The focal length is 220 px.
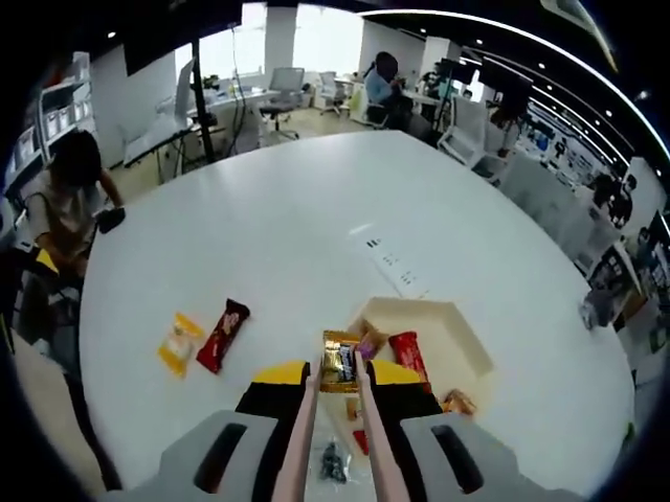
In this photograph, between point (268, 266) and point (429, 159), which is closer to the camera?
point (268, 266)

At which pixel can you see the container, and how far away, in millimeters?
(461, 340), 245 millimeters

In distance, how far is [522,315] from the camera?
0.961 feet

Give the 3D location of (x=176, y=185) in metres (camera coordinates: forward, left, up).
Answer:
(0.454, 0.438, 0.195)

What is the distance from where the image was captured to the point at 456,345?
247 millimetres

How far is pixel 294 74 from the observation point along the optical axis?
77.18 inches

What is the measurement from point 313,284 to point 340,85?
434.4 cm

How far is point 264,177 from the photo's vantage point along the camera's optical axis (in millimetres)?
482

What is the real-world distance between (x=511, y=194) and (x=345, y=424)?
881 millimetres

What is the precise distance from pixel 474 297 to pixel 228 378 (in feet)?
1.232

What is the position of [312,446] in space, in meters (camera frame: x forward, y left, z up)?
(0.170, 0.028, -0.199)

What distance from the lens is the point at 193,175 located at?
19.17 inches

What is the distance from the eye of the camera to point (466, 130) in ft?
4.174

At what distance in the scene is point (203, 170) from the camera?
501 mm

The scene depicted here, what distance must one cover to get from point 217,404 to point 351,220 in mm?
360

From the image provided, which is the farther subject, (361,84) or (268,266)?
(361,84)

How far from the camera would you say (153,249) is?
312 millimetres

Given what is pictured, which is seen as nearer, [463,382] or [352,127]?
[463,382]
